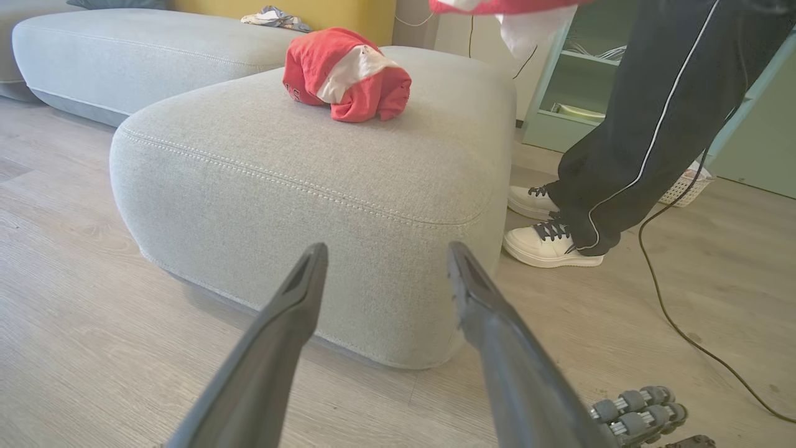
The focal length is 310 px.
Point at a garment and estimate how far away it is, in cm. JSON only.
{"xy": [706, 42], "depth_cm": 43.1}
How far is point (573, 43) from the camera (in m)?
1.303
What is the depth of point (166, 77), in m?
0.832
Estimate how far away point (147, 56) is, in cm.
82.4
